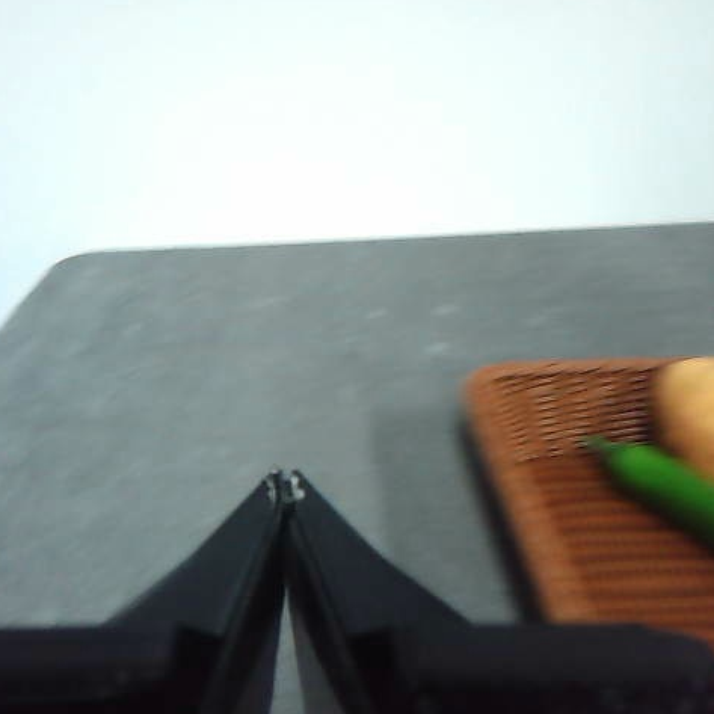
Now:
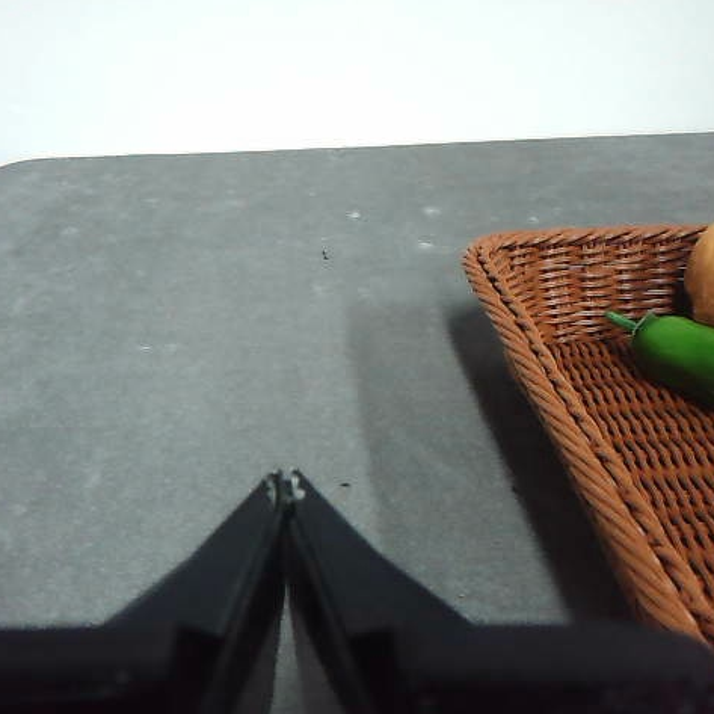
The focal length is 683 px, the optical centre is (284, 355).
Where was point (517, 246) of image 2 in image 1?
[510, 377]
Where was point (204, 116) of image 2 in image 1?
[243, 214]
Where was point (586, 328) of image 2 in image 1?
[574, 443]
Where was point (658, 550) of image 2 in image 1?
hidden
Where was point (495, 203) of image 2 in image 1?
[502, 302]
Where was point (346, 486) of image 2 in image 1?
hidden
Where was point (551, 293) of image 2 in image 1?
[542, 415]
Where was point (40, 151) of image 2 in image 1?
[98, 245]
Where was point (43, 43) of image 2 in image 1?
[104, 156]
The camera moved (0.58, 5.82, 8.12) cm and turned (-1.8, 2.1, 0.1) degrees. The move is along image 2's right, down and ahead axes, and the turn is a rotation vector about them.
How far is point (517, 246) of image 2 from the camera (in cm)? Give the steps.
Match in image 1: (510, 377)
Lens distortion: small
With the camera's turn undone = (510, 377) rotated by (1.8, -2.1, -0.1) degrees = (482, 355)
Parallax in y = 355 - 246 = 109 px
Pixels from centre = 355 - 355 = 0 px
Depth = (focal length * move down - pixels from centre * move ahead) / parallax = (683 * 5.82 - 0 * 8.12) / 109 = (3975.06 - 0) / 109 = 3975.06 / 109 = 36.5 cm
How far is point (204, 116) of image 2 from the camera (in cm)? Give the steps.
Match in image 1: (243, 214)
Lens distortion: small
With the camera's turn undone = (243, 214) rotated by (1.8, -2.1, -0.1) degrees = (217, 191)
Parallax in y = 191 - 116 = 75 px
Pixels from centre = 191 - 355 = -164 px
Depth = (focal length * move down - pixels from centre * move ahead) / parallax = (683 * 5.82 - (-164) * 8.12) / 75 = (3975.06 - (-1331.68)) / 75 = 5306.74 / 75 = 70.8 cm
